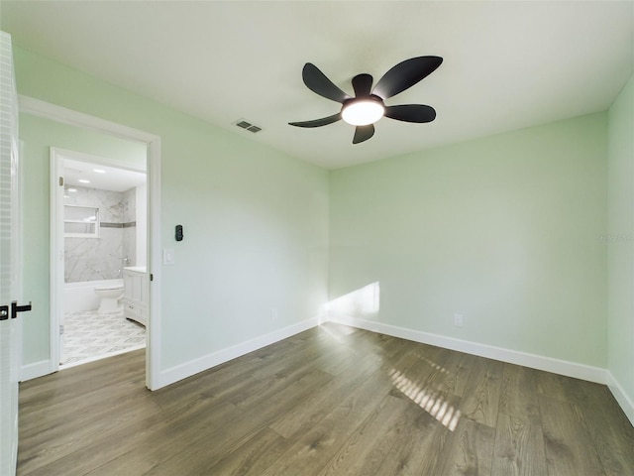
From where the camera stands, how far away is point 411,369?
8.46 ft

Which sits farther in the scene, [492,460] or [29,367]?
[29,367]

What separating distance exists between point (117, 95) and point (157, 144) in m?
0.41

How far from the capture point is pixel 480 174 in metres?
2.89

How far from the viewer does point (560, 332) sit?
2480mm

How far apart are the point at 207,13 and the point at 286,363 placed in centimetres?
285

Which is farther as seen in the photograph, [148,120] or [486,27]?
[148,120]

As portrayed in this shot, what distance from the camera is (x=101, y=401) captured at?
6.70ft

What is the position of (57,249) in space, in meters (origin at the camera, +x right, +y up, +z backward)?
(-2.59, -0.11, -2.58)

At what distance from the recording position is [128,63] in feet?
5.77

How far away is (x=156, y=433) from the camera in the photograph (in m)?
1.70

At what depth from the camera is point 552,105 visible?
2.21 m

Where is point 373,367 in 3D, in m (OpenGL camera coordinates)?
(0.58, -1.31, -2.61)

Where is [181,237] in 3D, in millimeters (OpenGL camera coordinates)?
(-1245, 5, -2367)

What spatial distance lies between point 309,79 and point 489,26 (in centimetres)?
103

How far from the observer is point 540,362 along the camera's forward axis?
2.55 meters

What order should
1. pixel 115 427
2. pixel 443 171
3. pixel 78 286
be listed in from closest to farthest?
1. pixel 115 427
2. pixel 443 171
3. pixel 78 286

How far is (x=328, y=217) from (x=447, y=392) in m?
2.74

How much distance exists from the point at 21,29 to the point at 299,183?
8.75 feet

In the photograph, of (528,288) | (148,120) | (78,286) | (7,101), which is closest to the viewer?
(7,101)

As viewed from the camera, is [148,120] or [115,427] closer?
[115,427]

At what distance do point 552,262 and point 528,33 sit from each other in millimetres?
2066

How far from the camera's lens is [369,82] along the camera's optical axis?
1627 millimetres
